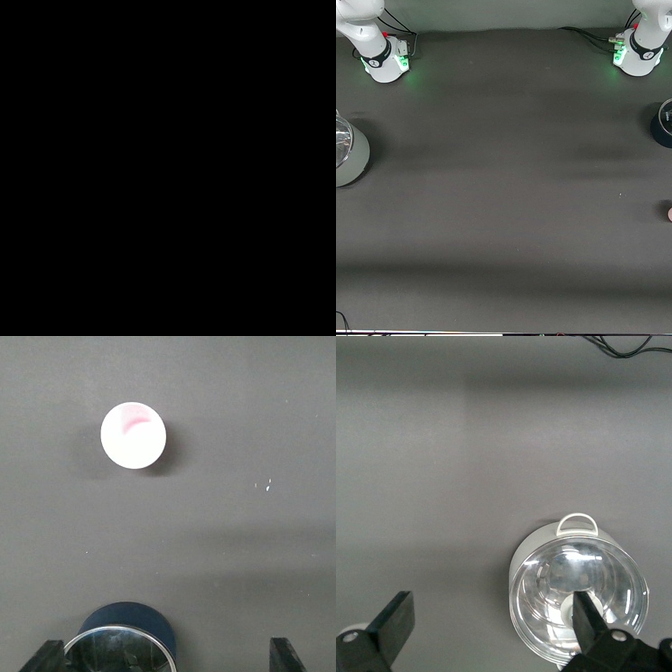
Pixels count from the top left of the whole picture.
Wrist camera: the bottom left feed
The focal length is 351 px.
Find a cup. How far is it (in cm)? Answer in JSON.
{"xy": [133, 436], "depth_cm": 48.3}
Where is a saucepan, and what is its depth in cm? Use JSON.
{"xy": [121, 665], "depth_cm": 50.4}
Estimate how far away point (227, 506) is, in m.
0.511
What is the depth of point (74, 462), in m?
0.492
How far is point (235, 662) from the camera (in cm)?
57.3
